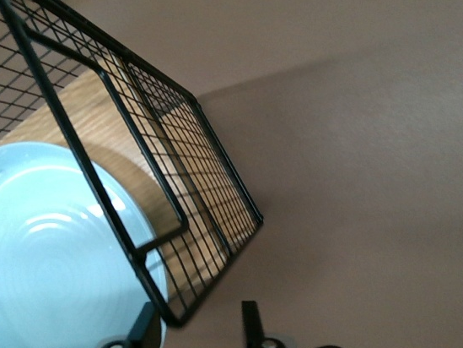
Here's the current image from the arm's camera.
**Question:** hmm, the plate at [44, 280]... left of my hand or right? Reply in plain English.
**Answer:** Relative to the gripper, the plate at [44, 280] is on the left.

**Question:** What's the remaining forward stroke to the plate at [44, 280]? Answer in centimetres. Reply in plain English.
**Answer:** For the fingertips to be even with the plate at [44, 280], the arm must advance 8.4 cm.

